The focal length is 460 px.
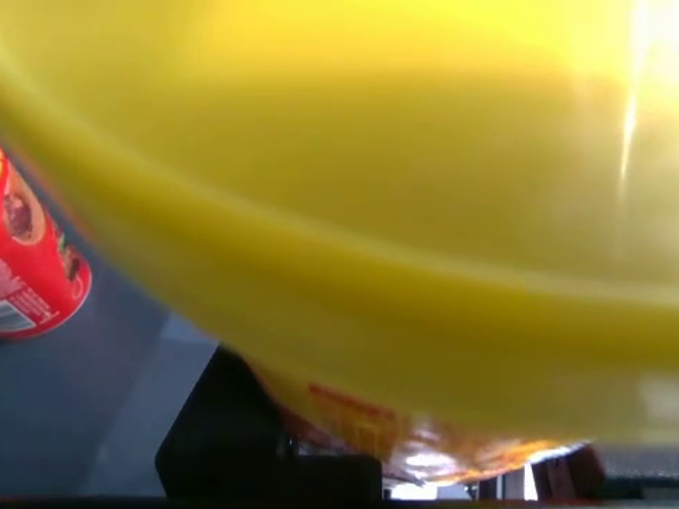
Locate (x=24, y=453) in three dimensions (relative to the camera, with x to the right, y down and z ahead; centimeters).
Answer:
(-16.1, 10.2, 24.4)

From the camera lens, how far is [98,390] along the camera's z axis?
26.5 centimetres

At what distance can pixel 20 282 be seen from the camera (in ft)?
0.802

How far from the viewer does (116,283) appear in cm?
30.1

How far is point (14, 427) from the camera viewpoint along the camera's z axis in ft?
0.823

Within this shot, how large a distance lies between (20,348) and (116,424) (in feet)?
0.245

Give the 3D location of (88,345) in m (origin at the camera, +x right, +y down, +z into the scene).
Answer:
(-0.147, 0.054, 0.278)

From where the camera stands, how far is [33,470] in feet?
0.790

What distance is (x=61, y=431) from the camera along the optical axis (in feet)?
0.825

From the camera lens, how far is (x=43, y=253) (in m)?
0.250

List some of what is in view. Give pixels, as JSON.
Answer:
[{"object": "lid", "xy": [381, 184]}]

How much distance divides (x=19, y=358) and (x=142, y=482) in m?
0.103

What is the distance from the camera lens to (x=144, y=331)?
286mm

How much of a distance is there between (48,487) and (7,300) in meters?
0.097

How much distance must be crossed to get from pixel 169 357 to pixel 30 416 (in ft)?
0.241
